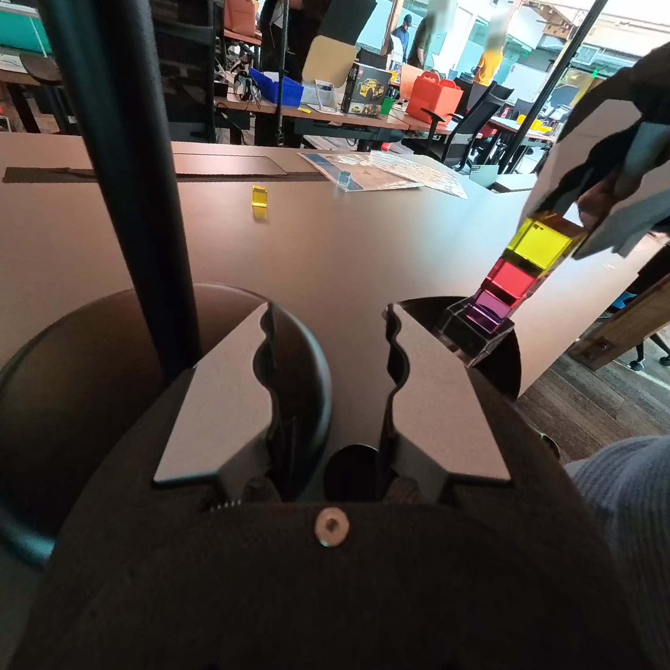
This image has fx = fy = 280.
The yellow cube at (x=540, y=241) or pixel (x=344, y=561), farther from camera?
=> the yellow cube at (x=540, y=241)
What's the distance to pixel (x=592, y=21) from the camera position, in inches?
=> about 47.0 inches
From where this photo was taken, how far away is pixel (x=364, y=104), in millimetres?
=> about 2045 millimetres
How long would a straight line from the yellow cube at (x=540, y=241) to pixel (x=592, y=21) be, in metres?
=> about 1.921 metres
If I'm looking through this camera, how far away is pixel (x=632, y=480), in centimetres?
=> about 16.1 centimetres
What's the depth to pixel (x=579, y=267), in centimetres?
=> about 65.7 centimetres
